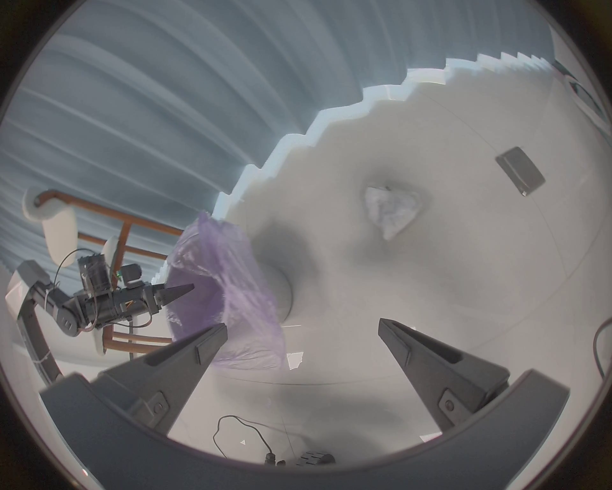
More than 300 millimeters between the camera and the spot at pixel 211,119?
yes
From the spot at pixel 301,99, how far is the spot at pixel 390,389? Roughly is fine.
~837 millimeters
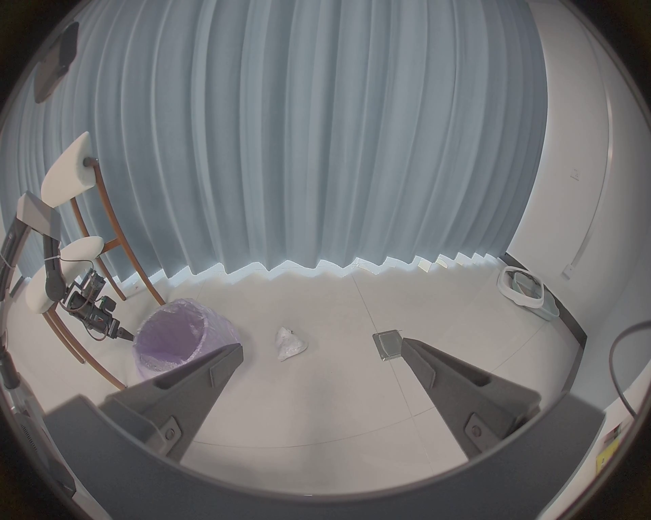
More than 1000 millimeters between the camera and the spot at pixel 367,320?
no
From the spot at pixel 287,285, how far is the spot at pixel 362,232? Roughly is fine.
~474 millimeters
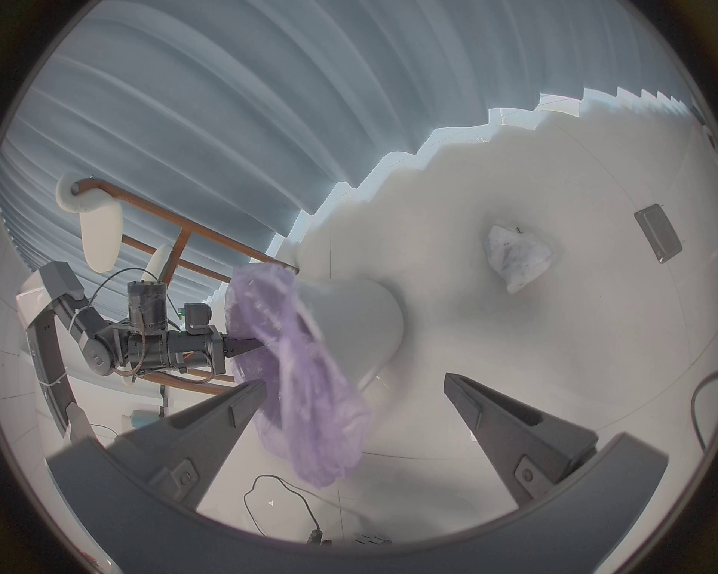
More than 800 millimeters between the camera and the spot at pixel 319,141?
no
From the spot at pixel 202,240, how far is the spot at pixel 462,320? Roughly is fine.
~1055 millimeters
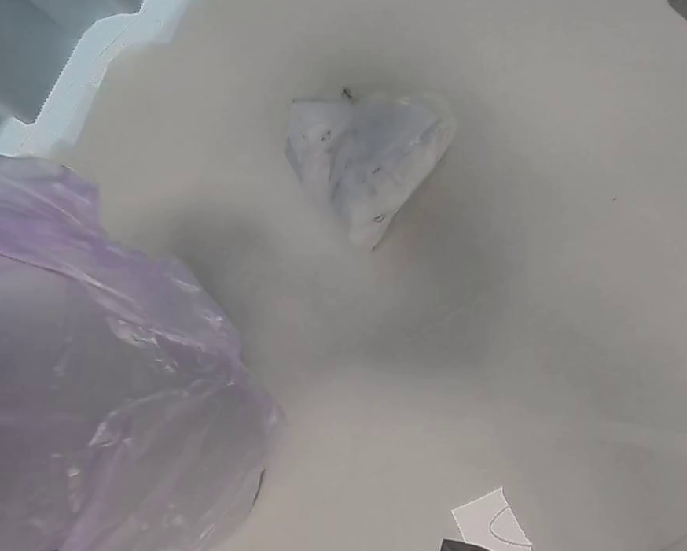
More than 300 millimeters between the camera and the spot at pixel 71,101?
yes
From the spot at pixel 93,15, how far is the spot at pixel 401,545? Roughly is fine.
~737 millimeters
